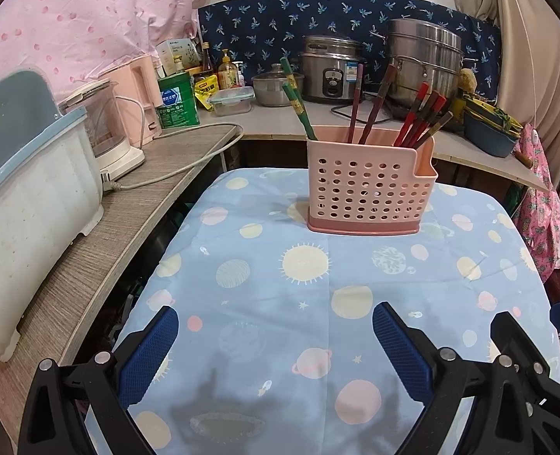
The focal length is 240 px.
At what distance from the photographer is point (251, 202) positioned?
0.424m

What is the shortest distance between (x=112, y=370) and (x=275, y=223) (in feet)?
1.089

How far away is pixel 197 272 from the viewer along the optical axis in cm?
31.5

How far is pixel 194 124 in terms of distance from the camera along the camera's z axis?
2.182 ft

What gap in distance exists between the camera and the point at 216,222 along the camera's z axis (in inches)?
15.28

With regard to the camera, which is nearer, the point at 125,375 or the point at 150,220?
the point at 125,375

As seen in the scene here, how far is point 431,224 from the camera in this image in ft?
1.158

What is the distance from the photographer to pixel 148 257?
0.486m

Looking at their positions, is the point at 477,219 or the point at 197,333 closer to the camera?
the point at 197,333

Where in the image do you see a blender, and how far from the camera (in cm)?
(110, 131), 47.6 cm

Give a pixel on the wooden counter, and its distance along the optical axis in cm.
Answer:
(117, 232), 29.6 cm

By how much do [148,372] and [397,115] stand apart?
0.840m

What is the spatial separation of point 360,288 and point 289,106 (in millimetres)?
698

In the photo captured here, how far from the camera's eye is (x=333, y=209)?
1.094ft

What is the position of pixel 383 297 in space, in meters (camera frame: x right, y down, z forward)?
(0.129, 0.085, 0.267)

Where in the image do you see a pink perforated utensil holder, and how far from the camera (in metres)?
(370,189), 0.297 metres

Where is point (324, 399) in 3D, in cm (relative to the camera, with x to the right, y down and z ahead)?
(4.6, 16.9, 18.9)

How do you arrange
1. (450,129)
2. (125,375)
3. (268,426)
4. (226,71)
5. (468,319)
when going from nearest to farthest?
(125,375) → (268,426) → (468,319) → (450,129) → (226,71)

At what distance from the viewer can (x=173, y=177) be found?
1.289 feet

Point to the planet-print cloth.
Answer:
[312, 294]

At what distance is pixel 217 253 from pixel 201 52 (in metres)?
1.139
